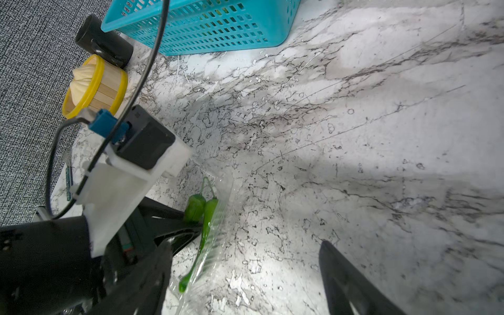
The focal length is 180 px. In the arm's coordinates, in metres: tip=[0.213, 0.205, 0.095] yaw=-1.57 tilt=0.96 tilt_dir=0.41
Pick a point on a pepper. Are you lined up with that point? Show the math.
Pepper: pixel (209, 212)
Where the gripper would land, going straight down: (290, 243)
Error right in the image: about -0.080 m
Error up in the image: about 0.027 m
Image right, in the arm's axes = (cos(yaw), sin(yaw)) = (cos(-1.57), sin(-1.57)) = (0.001, -1.000)
Image up, in the arm's axes = (-sin(yaw), cos(yaw)) = (1.000, 0.001)
Move = error right * image right + error up * image up = -0.080 * (0.001, -1.000) + 0.027 * (1.000, 0.001) = (0.027, 0.080) m
Goal = tip + move = (0.213, 0.205) + (0.027, 0.080) = (0.240, 0.285) m
Length of the move = sqrt(0.027^2 + 0.080^2) = 0.084 m
Lined up (within 0.02 m)? 0.084 >= 0.02, so no
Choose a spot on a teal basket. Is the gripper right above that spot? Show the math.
Teal basket: pixel (207, 25)
Where the gripper would land, going straight down: (290, 243)
Error right in the image: about -0.068 m
Error up in the image: about 0.241 m
Image right, in the arm's axes = (cos(yaw), sin(yaw)) = (cos(-1.57), sin(-1.57)) = (0.001, -1.000)
Image up, in the arm's axes = (-sin(yaw), cos(yaw)) = (1.000, 0.001)
Move = error right * image right + error up * image up = -0.068 * (0.001, -1.000) + 0.241 * (1.000, 0.001) = (0.241, 0.068) m
Goal = tip + move = (0.213, 0.205) + (0.241, 0.068) = (0.454, 0.273) m
Length of the move = sqrt(0.241^2 + 0.068^2) = 0.250 m
Lined up (within 0.02 m)? 0.250 >= 0.02, so no
